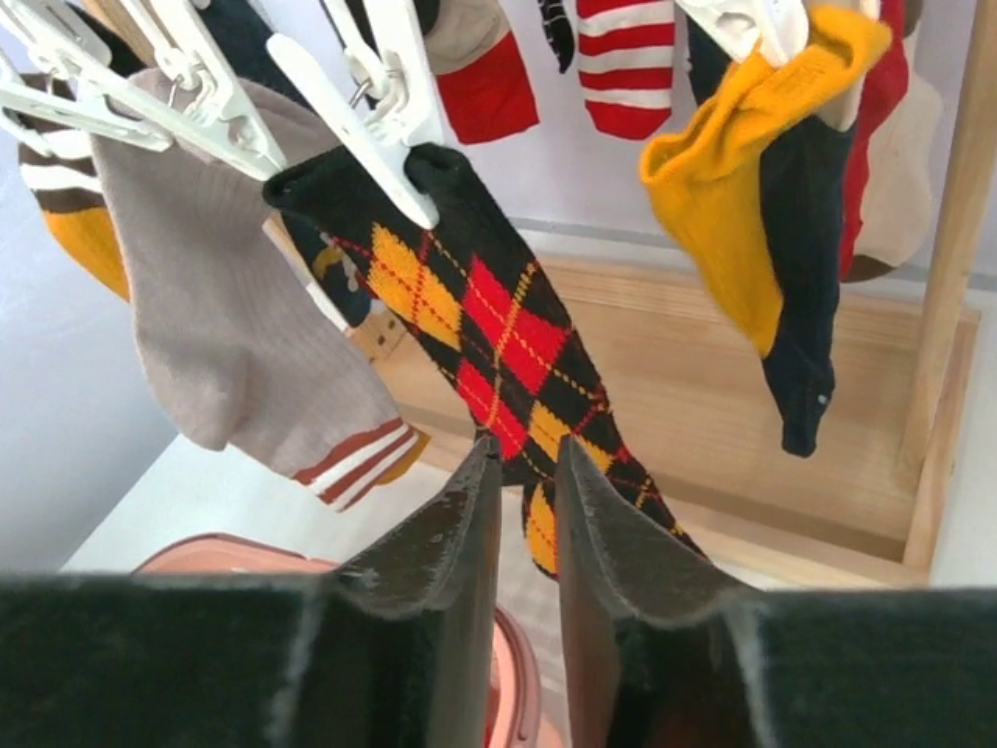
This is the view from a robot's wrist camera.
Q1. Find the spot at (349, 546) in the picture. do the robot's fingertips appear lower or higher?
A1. The robot's fingertips are higher in the picture.

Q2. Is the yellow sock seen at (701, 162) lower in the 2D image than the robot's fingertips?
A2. No.

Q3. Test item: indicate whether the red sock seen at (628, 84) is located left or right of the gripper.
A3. Right, that's it.

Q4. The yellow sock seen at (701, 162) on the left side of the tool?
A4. no

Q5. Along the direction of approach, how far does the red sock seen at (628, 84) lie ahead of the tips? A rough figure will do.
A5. 41 centimetres more.

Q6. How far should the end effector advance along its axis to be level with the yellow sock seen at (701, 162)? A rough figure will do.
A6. 6 centimetres in the pointing direction.

